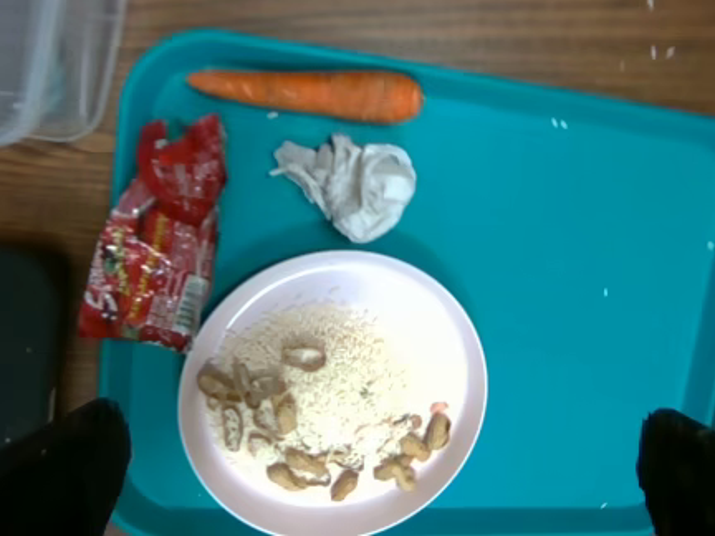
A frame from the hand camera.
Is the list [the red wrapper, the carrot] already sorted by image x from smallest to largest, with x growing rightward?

yes

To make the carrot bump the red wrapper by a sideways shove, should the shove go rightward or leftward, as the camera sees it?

leftward

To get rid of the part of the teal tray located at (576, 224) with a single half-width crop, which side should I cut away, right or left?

right

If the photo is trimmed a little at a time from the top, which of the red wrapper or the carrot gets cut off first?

the carrot

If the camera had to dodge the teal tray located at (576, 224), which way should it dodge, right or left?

left

